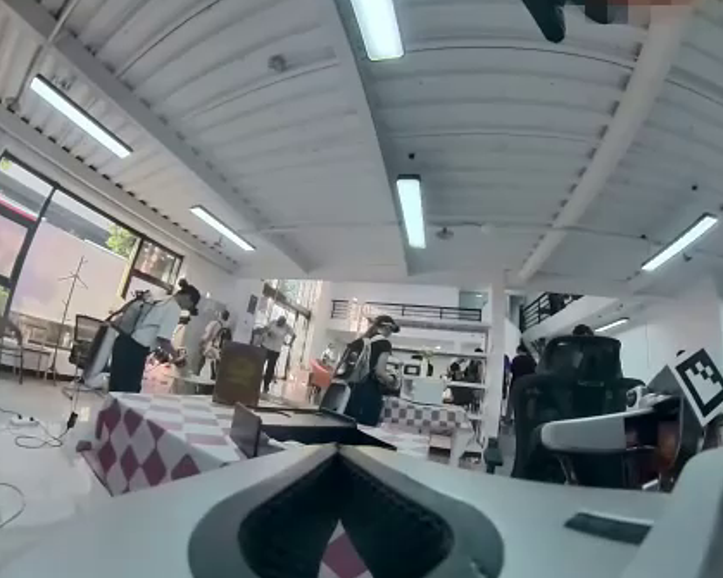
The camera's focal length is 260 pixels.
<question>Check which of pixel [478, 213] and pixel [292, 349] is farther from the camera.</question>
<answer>Pixel [292, 349]</answer>
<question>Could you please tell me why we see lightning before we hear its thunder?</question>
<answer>Light travels much faster through air than sound does.</answer>
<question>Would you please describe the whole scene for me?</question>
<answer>This is a bright indoor space with a white corrugated ceiling, long light fixtures and large windows on the left. Several people are standing around tables with red and white checkered cloths, and some of them wear backpack-like gear. A black office chair stands on the right, and the dark jaws of a gripper appear at the bottom.</answer>
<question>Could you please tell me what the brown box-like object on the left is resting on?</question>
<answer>A table with a checkered cloth.</answer>
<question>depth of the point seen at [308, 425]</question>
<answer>1.6ft</answer>
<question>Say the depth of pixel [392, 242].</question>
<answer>13.0ft</answer>
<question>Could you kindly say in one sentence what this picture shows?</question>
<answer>It shows a wide-angle view from a gripper's camera of a bright workspace where people stand near tables covered with checkered cloths.</answer>
